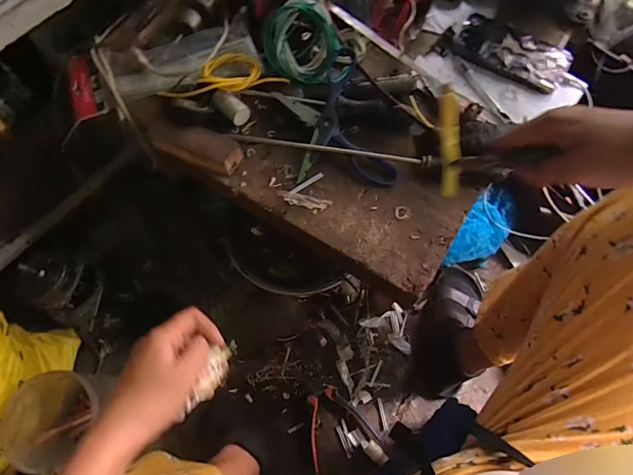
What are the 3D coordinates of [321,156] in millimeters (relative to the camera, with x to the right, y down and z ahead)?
(6, -110, 527)

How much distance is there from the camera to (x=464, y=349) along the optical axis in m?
0.68

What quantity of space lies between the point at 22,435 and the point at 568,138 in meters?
0.81

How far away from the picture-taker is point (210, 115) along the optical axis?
54.0cm

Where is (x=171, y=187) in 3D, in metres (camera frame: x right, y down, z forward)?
(-0.315, -0.107, 0.831)

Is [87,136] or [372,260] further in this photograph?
[87,136]

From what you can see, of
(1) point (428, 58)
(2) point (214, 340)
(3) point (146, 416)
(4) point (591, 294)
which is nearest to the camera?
(3) point (146, 416)

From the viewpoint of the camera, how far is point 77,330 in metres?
0.77

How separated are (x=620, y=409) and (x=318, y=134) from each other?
45.3 centimetres

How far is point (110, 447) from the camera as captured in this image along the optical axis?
283 mm

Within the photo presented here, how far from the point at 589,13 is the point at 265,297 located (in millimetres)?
726

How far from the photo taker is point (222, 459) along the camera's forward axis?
56.6 centimetres

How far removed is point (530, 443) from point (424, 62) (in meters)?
0.51

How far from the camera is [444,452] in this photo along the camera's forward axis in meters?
0.50

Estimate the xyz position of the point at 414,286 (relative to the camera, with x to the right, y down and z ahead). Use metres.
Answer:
(0.120, 0.060, 0.476)

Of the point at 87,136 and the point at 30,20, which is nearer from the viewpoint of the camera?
the point at 30,20

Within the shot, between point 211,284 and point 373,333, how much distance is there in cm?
35.4

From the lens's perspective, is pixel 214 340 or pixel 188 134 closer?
pixel 214 340

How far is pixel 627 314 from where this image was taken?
1.265ft

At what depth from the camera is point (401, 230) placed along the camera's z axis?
0.50 meters

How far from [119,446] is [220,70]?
0.49 meters

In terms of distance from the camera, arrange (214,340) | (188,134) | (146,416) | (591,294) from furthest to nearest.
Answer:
(188,134), (591,294), (214,340), (146,416)

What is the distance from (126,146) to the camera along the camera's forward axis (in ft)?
2.65
